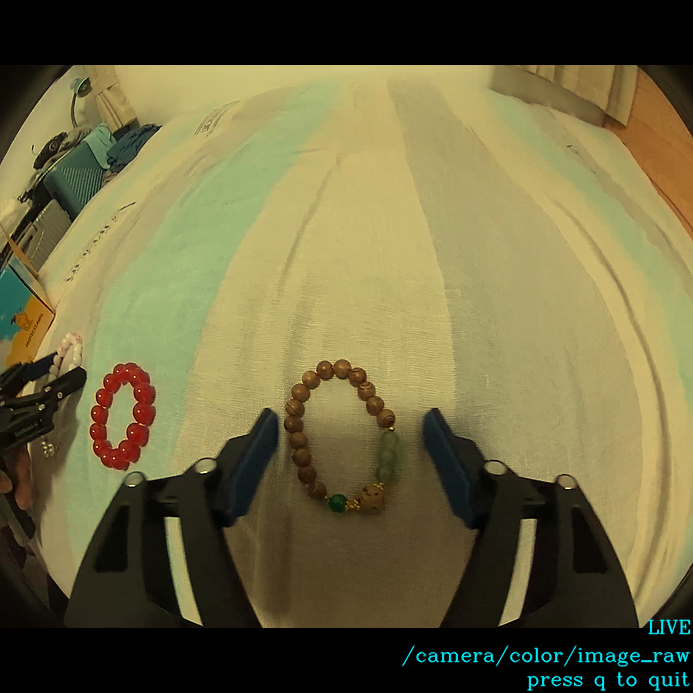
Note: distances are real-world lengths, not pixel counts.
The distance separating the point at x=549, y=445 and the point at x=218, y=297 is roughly 214 mm.
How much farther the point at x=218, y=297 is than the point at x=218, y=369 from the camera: 27 mm.
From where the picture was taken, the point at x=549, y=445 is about 101 mm away.
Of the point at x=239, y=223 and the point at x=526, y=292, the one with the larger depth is the point at x=239, y=223.
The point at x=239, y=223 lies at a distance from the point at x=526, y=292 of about 237 mm.
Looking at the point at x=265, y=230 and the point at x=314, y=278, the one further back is the point at x=265, y=230.
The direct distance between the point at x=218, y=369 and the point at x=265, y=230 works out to 124 mm.
